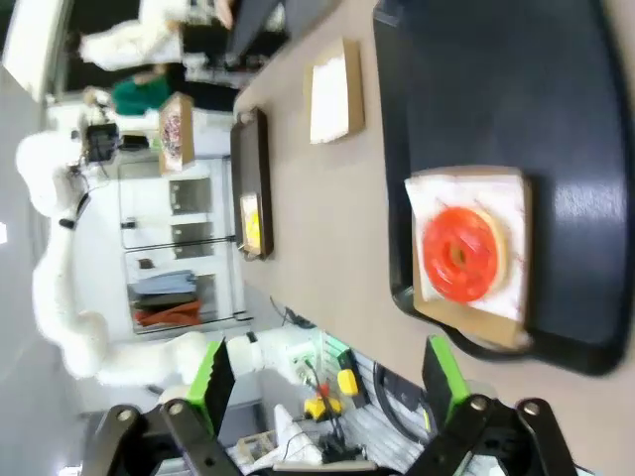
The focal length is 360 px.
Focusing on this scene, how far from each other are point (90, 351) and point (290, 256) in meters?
0.534

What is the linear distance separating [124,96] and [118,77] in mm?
1710

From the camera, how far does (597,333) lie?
8.78 inches

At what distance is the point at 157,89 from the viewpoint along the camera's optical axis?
2414mm

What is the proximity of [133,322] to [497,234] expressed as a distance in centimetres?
427.7

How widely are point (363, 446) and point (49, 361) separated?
3705 millimetres

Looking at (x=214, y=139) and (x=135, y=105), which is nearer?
(x=135, y=105)

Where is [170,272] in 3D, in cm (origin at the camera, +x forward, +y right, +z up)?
(390.1, -175.9, -29.9)

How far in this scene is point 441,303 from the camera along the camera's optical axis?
0.354 metres

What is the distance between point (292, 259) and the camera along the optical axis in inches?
30.01

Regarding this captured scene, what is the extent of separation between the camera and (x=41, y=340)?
280.0 centimetres

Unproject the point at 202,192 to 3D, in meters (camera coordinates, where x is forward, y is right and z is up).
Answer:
(4.067, -1.413, 0.631)

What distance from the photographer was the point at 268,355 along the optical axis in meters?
0.985

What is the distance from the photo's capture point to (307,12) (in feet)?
1.926

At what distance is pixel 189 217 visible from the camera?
158.09 inches

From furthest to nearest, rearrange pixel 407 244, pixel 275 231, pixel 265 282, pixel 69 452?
pixel 69 452, pixel 265 282, pixel 275 231, pixel 407 244

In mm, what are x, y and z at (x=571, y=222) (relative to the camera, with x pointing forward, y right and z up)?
(239, 199, 19)

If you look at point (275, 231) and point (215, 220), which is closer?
point (275, 231)

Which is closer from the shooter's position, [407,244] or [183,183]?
[407,244]

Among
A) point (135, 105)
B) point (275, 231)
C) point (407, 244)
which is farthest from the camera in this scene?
point (135, 105)

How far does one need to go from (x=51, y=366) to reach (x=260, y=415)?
108.35 inches

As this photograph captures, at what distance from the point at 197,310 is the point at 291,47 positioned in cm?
360.0

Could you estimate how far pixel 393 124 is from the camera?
400mm
